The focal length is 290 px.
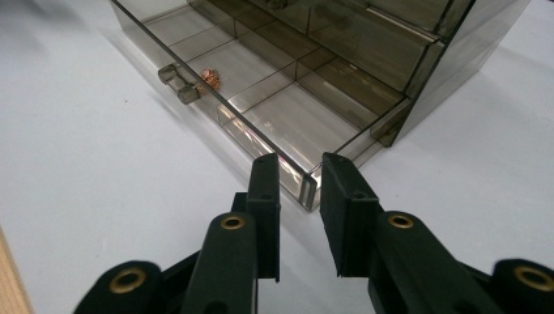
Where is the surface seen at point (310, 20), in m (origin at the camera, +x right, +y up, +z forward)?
(0.020, 0.082, 0.171)

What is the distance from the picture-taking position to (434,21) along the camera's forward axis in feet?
0.392

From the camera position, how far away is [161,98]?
19.7cm

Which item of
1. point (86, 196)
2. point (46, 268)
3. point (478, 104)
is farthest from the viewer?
point (478, 104)

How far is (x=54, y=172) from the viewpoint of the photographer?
0.158 meters

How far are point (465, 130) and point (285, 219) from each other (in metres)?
0.139

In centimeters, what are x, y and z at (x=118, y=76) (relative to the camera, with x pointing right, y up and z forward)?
(-11.7, 6.0, 21.0)

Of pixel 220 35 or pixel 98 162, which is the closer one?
pixel 98 162

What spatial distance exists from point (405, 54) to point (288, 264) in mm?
116

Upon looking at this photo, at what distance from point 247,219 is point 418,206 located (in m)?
0.121

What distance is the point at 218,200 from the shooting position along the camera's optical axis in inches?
5.98

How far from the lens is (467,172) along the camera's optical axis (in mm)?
169

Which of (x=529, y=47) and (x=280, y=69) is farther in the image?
(x=529, y=47)

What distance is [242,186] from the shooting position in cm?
15.8

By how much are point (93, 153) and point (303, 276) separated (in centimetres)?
13.9

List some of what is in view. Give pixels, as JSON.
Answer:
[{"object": "small clear handle", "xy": [177, 83]}]

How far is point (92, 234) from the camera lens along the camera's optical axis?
13.8 centimetres

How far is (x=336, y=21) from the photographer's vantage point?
158mm
